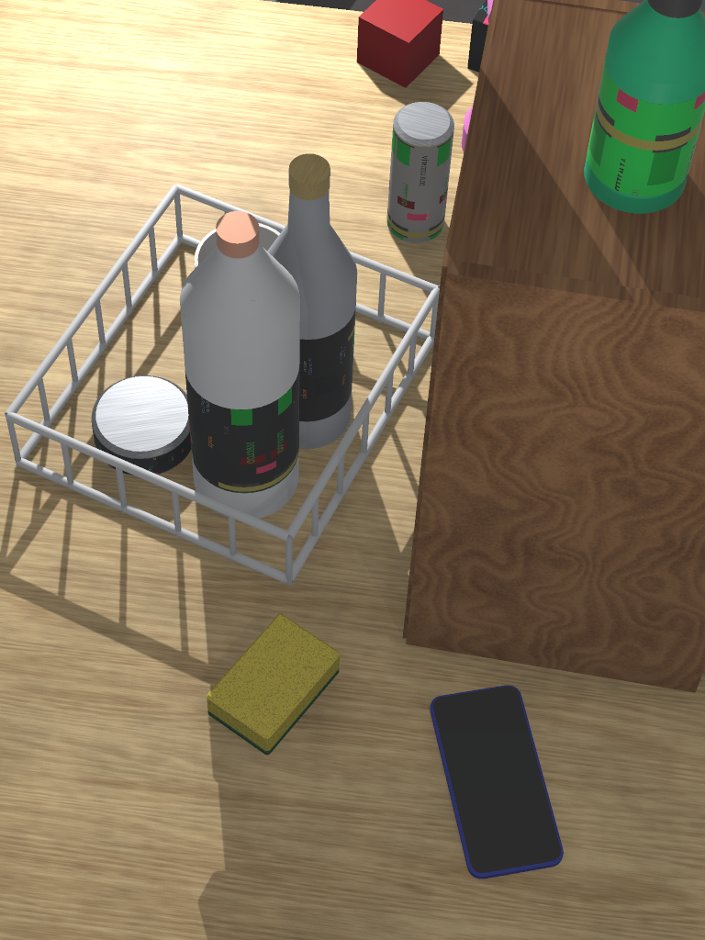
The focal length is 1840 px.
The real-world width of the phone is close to 0.07 m.
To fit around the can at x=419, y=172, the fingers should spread 0.05 m.
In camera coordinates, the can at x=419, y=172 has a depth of 1.60 m.
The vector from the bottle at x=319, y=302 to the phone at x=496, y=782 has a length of 0.39 m.
